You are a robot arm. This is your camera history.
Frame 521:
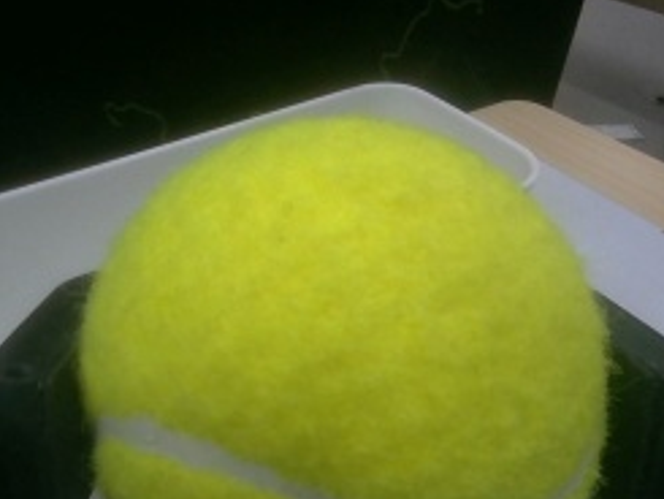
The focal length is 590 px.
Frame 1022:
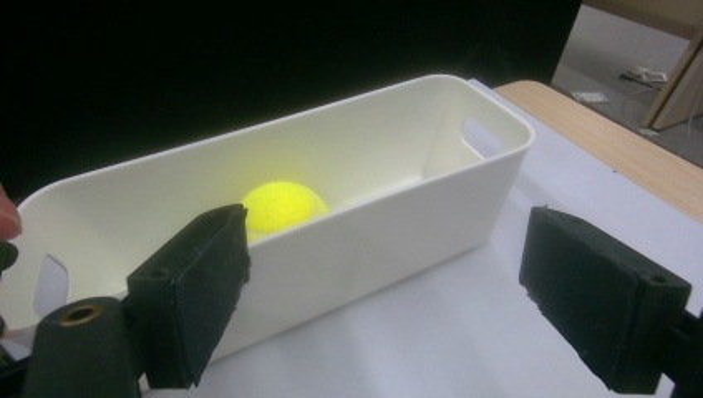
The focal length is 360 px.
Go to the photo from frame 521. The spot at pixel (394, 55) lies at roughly 1296 mm from the camera.
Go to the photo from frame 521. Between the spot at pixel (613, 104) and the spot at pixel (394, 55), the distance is 1076 mm.
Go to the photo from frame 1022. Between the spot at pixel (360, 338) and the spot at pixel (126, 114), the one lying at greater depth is the spot at pixel (126, 114).
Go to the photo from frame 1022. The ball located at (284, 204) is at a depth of 220 mm.
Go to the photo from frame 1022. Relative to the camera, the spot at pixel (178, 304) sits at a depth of 63 mm.
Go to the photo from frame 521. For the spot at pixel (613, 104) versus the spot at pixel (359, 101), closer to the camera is the spot at pixel (359, 101).
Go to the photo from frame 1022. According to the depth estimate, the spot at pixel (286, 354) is 220 mm from the camera.
